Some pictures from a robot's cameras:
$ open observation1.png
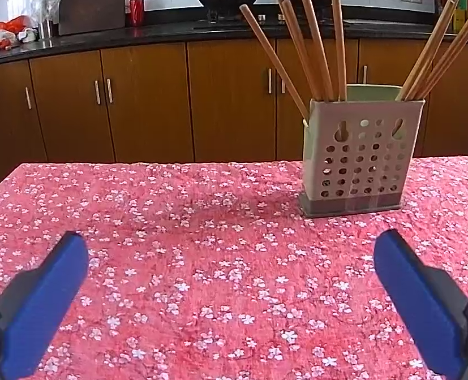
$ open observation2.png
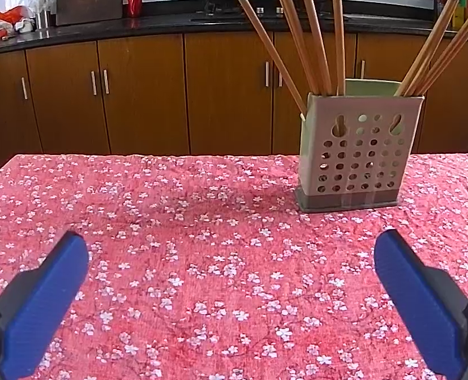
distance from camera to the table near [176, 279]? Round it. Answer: Around 32cm
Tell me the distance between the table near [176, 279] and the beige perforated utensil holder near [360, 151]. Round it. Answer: Around 24cm
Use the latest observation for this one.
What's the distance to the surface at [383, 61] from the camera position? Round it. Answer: Around 146cm
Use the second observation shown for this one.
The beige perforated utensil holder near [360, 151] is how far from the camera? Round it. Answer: Around 38cm
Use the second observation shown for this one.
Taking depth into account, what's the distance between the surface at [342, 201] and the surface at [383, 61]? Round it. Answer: Around 134cm
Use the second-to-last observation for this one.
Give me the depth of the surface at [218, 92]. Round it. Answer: Around 150cm
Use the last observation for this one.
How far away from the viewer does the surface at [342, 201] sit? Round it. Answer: Around 42cm
